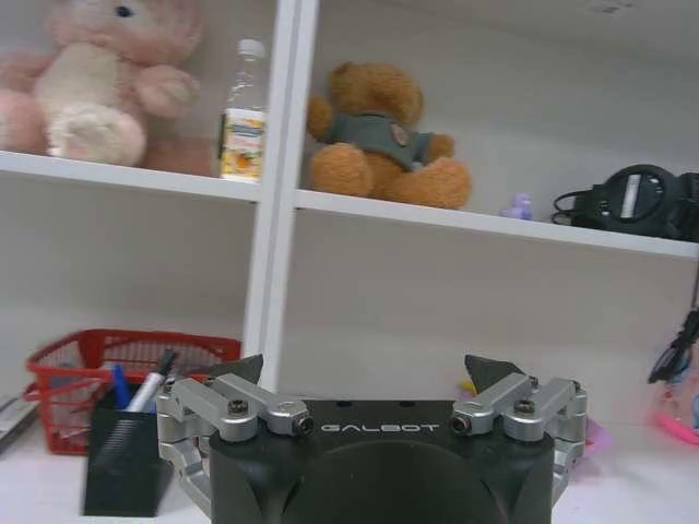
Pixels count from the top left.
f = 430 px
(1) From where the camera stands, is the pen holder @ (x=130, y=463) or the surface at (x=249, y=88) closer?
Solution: the pen holder @ (x=130, y=463)
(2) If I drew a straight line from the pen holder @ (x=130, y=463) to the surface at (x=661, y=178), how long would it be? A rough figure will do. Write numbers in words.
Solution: seven hundred two millimetres
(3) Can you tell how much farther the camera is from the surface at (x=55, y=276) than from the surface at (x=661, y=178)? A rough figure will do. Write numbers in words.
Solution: ninety-four millimetres
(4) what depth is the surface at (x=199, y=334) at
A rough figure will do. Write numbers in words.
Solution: six hundred eighty-one millimetres
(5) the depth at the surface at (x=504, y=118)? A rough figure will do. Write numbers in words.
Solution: seven hundred twenty millimetres
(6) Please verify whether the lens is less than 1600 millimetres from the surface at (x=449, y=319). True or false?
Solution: true
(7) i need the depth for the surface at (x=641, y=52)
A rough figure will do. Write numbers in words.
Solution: seven hundred twenty-one millimetres
